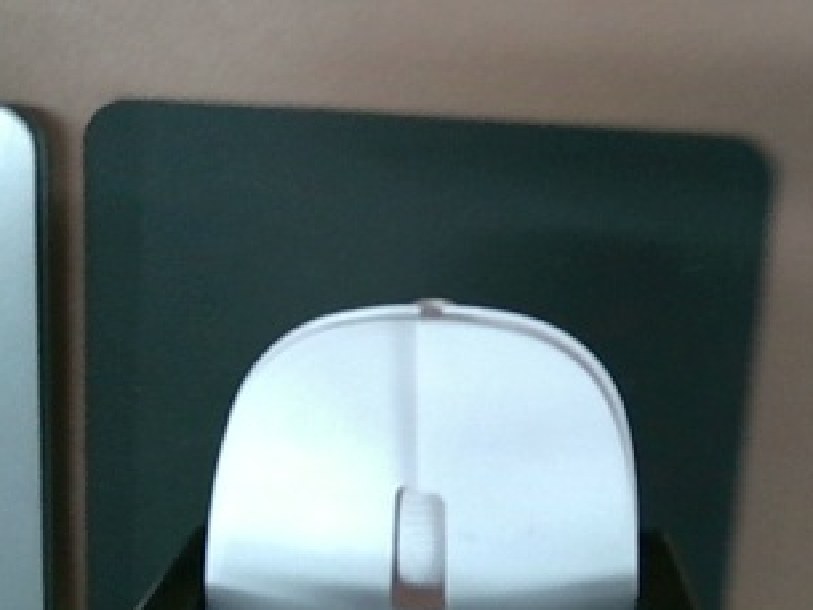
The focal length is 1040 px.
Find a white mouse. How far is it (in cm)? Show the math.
Pixel: (422, 526)
Endpoints: (206, 576), (635, 576)
Apparent size = 635 - 206 = 429 px
Real size ≈ 5.5 cm
Depth = focal length · real size / apparent size = 1040 · 5.5 / 429 = 13.3 cm
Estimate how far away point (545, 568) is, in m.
0.13
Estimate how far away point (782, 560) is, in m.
0.27
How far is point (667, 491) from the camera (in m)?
0.27
